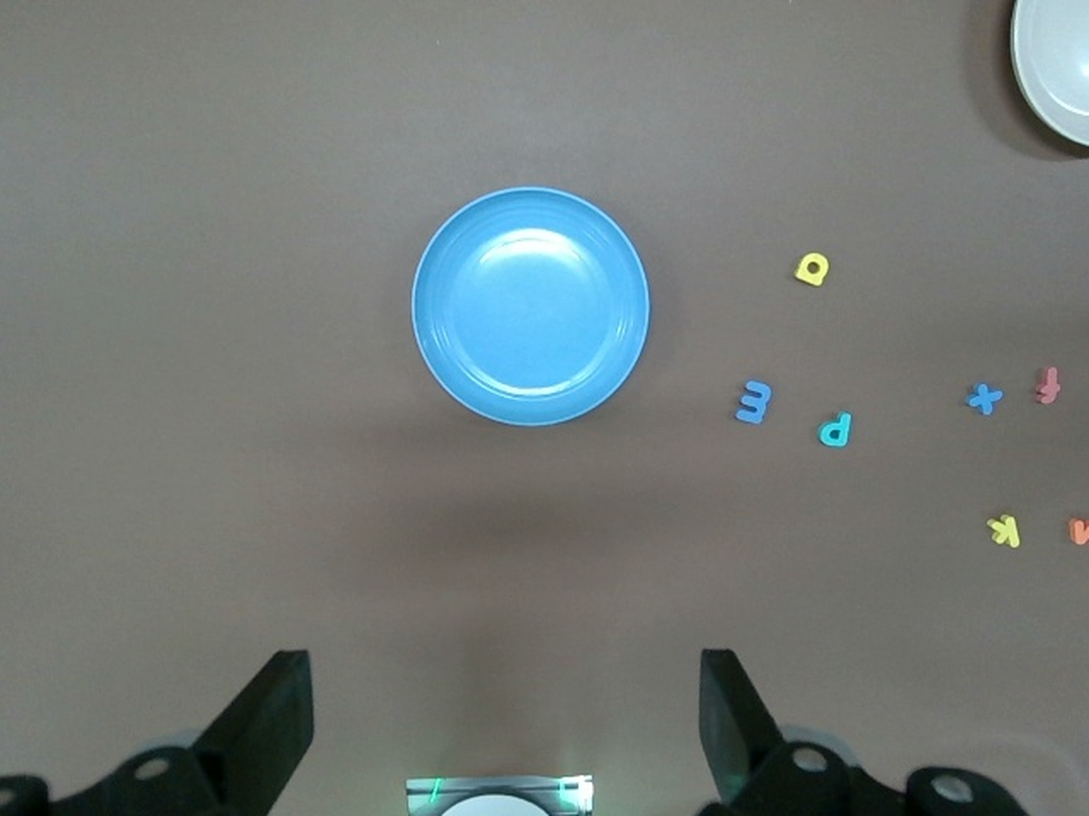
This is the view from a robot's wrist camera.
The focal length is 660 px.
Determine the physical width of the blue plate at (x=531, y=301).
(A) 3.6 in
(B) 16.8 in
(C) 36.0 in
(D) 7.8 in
(D)
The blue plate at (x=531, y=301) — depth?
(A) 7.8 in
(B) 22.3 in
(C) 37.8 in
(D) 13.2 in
(B)
